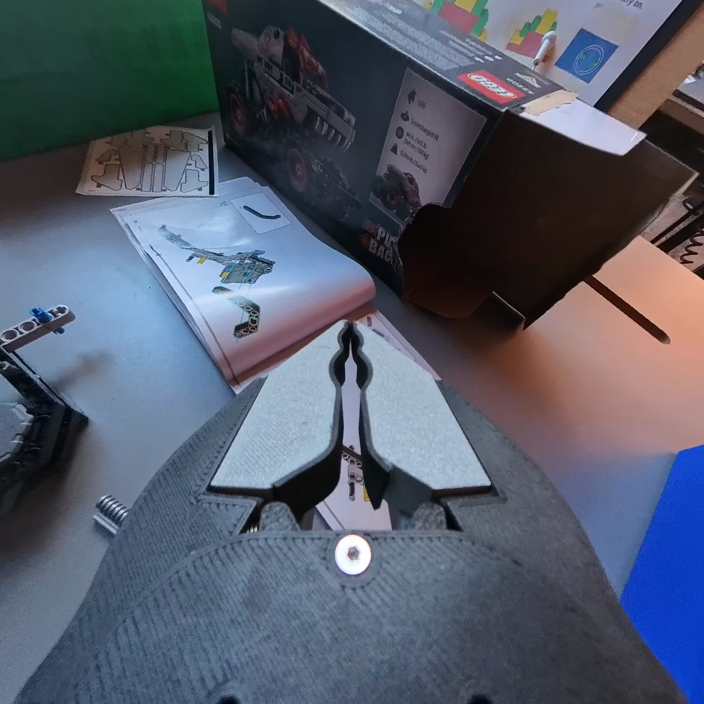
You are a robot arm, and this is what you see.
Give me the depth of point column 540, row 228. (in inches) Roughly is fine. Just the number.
9
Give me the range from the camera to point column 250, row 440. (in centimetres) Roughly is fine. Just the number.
7
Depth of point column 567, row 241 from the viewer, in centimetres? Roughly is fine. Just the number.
22
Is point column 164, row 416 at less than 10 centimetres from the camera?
no
